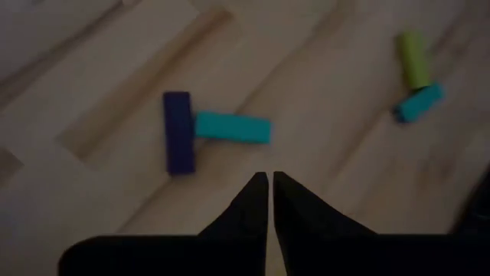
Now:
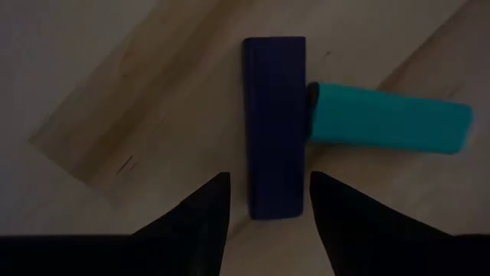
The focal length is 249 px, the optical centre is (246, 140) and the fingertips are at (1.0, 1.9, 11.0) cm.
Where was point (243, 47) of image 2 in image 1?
[163, 96]
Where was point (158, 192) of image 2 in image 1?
[118, 165]
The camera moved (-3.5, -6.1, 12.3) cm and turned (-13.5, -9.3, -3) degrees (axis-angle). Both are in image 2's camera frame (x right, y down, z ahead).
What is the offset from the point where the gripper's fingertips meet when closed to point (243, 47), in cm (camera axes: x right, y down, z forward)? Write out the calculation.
Same point in image 1: (163, 96)
Lens distortion: small
With the camera's turn undone = (163, 96) rotated by (13.5, 9.3, 3) degrees = (206, 31)
Parallax in x = 206 − 243 = -37 px
Pixels from centre = 206 − 246 = -40 px
Depth = (focal length × move right − pixels from centre × move ahead) ÷ parallax = (249 × (-3.5) − (-40) × 12.3) ÷ (-37) = (-871.5 − (-492)) ÷ (-37) = -379.5 ÷ (-37) = 10.3 cm
Right of the camera = (x − centre x) × depth ÷ focal length = (243 − 246) × 10.3 ÷ 249 = -0.1 cm
Down from the camera = (y − centre y) × depth ÷ focal length = (47 − 140) × 10.3 ÷ 249 = -3.8 cm
Offset = (right, down, depth) − fingertips = (-0.1, -3.8, 10.3) − (1.0, 1.9, 11.0) = (-1.1, -5.7, -0.7) cm
Between the fingers? no
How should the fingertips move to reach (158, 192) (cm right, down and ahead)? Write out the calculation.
Same point in image 1: (118, 165)
Lens distortion: small
With the camera's turn undone = (118, 165) rotated by (13.5, 9.3, 3) degrees = (165, 101)
Parallax in y = 101 − 192 = -91 px
Pixels from centre = 101 − 140 = -39 px
Depth = (focal length × move down − pixels from centre × move ahead) ÷ parallax = (249 × (-6.1) − (-39) × 12.3) ÷ (-91) = (-1518.9 − (-479.7)) ÷ (-91) = -1039.2 ÷ (-91) = 11.4 cm
Right of the camera = (x − centre x) × depth ÷ focal length = (158 − 246) × 11.4 ÷ 249 = -4.0 cm
Down from the camera = (y − centre y) × depth ÷ focal length = (192 − 140) × 11.4 ÷ 249 = 2.4 cm
Offset = (right, down, depth) − fingertips = (-4.0, 2.4, 11.4) − (1.0, 1.9, 11.0) = (-5.0, 0.5, 0.4) cm
Between the fingers? no
